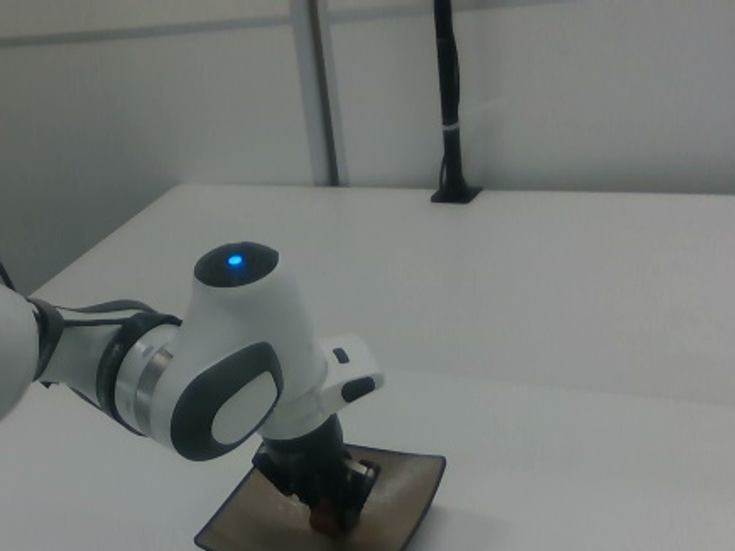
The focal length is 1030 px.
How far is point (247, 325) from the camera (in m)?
0.81
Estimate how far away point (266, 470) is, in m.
1.03
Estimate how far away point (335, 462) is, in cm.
96.9
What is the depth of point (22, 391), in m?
0.67
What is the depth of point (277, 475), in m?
1.04
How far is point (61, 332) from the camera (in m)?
0.82
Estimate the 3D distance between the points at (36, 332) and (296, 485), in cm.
41.5
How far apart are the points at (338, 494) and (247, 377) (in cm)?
24.9
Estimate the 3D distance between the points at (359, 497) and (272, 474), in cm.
9.5
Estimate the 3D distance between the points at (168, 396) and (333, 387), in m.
0.17
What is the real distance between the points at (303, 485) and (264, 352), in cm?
23.7
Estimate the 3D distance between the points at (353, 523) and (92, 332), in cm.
35.7
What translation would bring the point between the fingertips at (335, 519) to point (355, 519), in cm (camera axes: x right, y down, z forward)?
1.9, -0.2, -2.1
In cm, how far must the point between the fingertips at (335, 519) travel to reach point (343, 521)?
3.0
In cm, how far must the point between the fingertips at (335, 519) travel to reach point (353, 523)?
3.2
